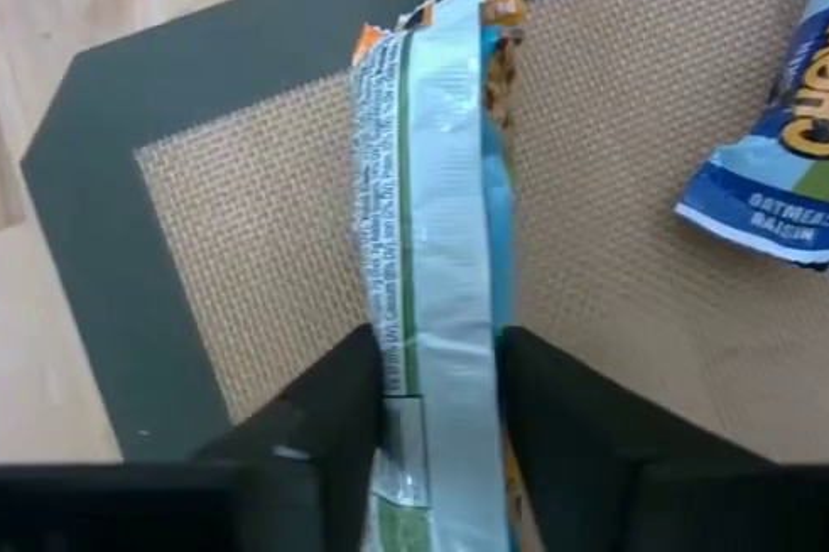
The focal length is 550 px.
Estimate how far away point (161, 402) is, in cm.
11.8
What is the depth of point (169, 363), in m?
0.12
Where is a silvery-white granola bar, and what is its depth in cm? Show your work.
Location: (434, 265)
Opposite edges: (361, 257), (509, 260)
Apparent size = √((509 - 361)² + (260 - 257)²) = 148 px
Actual size ≈ 2.8 cm
Depth = focal length · actual size / apparent size = 550 · 2.8 / 148 = 10.4 cm
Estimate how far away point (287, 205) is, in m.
0.12
